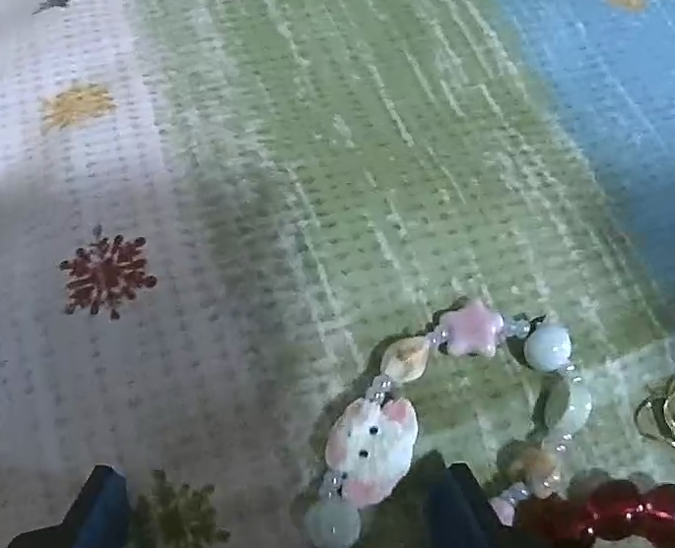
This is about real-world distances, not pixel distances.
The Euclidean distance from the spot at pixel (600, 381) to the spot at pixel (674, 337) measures 27mm.
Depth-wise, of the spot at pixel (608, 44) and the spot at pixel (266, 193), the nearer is the spot at pixel (266, 193).
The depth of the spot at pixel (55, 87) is 161mm.
